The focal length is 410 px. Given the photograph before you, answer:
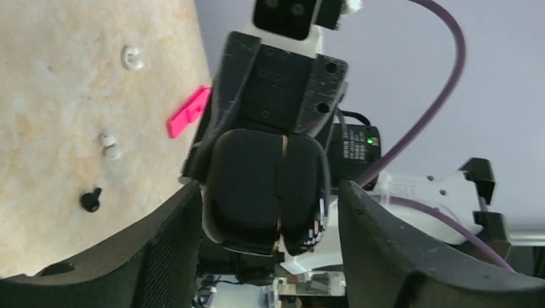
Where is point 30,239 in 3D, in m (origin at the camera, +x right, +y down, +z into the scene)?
(-0.187, 0.066, 0.316)

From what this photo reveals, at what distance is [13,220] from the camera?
0.984 feet

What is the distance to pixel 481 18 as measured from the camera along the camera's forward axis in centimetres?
66.3

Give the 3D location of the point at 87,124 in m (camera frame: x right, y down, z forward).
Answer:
(-0.176, -0.028, 0.387)

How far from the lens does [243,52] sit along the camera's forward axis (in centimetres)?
24.8

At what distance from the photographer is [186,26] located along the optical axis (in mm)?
635

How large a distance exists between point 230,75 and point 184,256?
142 millimetres

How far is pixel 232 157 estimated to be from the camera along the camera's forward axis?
0.541 feet

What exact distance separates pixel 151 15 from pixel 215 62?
23.6 cm

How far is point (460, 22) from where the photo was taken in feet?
2.21

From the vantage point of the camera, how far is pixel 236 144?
0.553 feet

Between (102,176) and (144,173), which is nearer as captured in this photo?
(102,176)

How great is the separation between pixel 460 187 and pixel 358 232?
338mm

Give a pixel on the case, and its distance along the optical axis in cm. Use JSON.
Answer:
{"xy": [265, 190], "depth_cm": 15.9}

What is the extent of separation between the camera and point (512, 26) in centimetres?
66.2

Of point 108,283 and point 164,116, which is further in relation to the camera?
point 164,116

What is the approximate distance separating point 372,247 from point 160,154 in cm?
46.8

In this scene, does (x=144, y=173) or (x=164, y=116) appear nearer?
(x=144, y=173)
